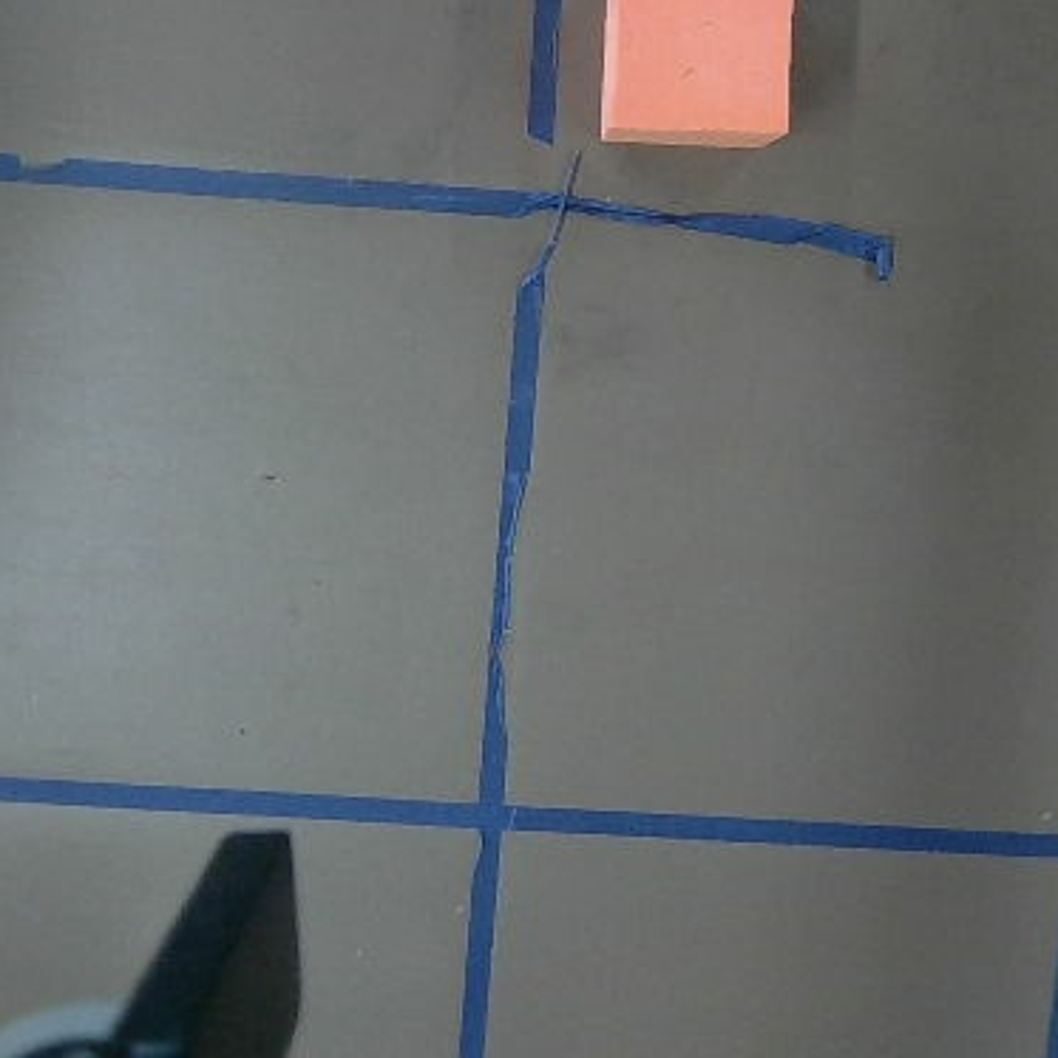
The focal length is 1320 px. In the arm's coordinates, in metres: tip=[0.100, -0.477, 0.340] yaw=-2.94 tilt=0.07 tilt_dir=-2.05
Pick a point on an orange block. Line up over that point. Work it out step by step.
Orange block: at (702, 9)
Going straight down, the gripper lands at: (591, 489)
Gap right in the picture ≈ 0.037 m
Gap up in the picture ≈ 0.163 m
Picture right, in the arm's axes = (cos(yaw), sin(yaw)) = (cos(-2.94), sin(-2.94)) = (-0.980, -0.200)
Picture up, in the arm's axes = (-sin(yaw), cos(yaw)) = (0.200, -0.980)
Move = gap right × picture right + gap up × picture up = 0.037 × (-0.980, -0.200) + 0.163 × (0.200, -0.980) = (-0.004, -0.167) m
Target = tip + move = (0.100, -0.477) + (-0.004, -0.167) = (0.096, -0.644) m
Length of the move = √((-0.004)² + (-0.167)²) = 0.167 m
Lined up to begin with (within 0.02 m)? 0.167 ≥ 0.02, so no
